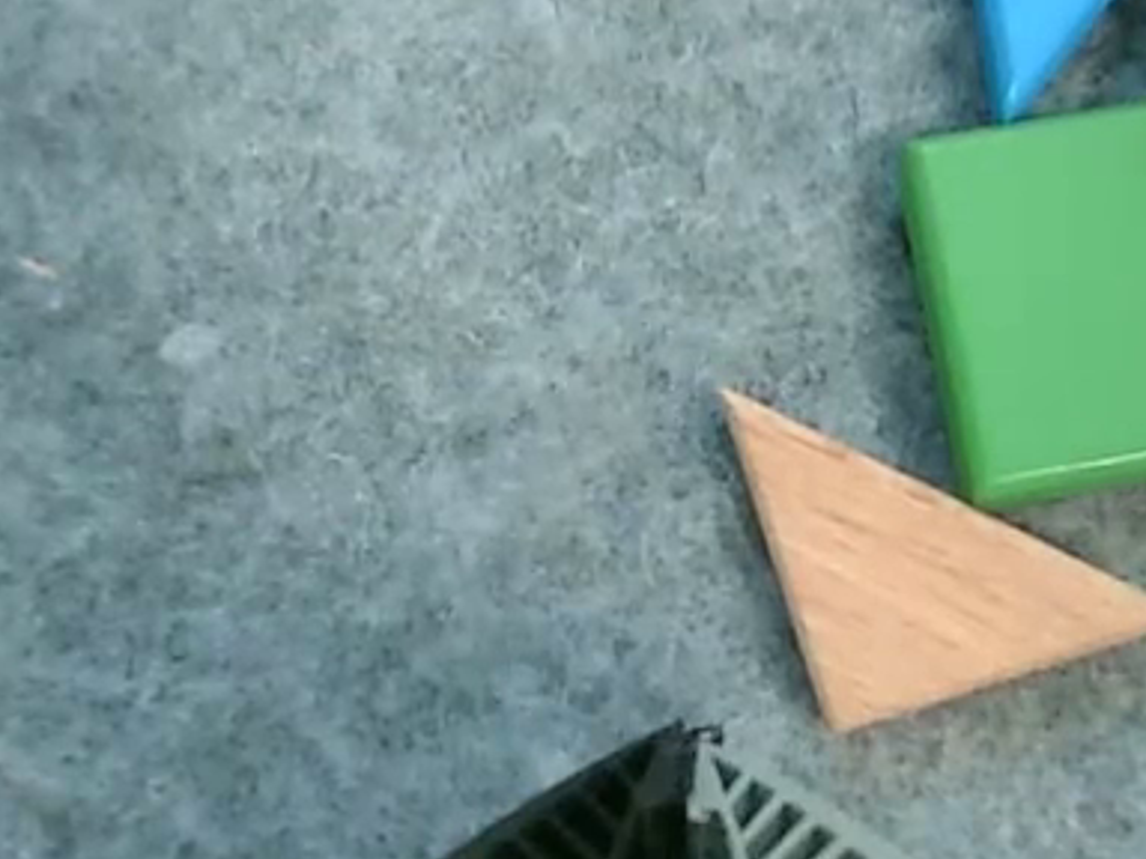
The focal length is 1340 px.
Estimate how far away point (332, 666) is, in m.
0.137
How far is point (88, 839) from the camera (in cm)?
13.8
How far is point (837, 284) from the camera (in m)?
0.137
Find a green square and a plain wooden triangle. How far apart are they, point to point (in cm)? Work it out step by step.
Green square: pixel (1126, 293), depth: about 12.6 cm
Plain wooden triangle: pixel (914, 580), depth: about 12.6 cm
Gap in the image plane: about 3.3 cm
Depth gap = 12.6 - 12.6 = 0.0 cm
Straight-line distance = sqrt(gap in the image plane^2 + depth gap^2) = sqrt(3.3^2 + 0.0^2) = 3.3 cm
